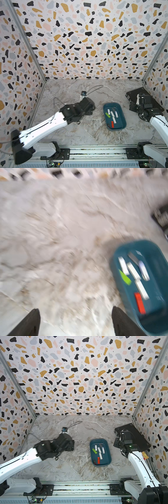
I need the approach-axis distance from the fingertips to the box @ [163, 279]. Reply in plain English.
Close to 18.3 cm.
